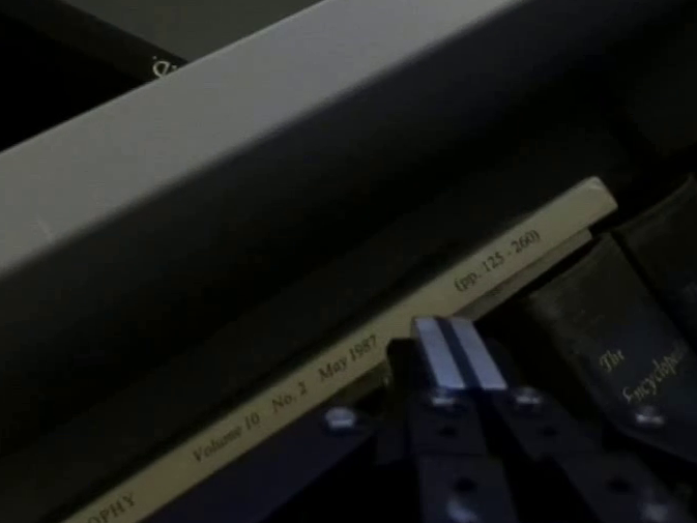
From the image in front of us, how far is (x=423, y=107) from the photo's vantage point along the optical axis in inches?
9.07

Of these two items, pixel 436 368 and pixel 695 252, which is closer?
pixel 436 368

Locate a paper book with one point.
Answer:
[263, 416]

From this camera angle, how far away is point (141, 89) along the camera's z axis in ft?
0.521

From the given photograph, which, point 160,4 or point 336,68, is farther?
point 160,4

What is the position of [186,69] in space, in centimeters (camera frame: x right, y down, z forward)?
(-3.7, -4.4, 16.3)

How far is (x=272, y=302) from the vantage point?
464 mm

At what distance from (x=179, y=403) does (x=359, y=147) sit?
0.264 metres

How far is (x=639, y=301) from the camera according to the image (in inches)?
10.51

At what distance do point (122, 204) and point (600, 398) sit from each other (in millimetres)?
177

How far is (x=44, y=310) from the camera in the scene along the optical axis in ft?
0.580

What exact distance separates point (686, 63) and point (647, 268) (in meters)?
0.252

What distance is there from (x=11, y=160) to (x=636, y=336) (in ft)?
0.701

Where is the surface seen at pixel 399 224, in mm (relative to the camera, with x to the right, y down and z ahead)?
(35, -26, 499)

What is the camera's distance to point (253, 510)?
0.093 m

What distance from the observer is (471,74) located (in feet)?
0.752

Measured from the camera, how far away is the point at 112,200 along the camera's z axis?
15.1 cm

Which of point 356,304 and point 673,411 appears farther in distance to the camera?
point 356,304
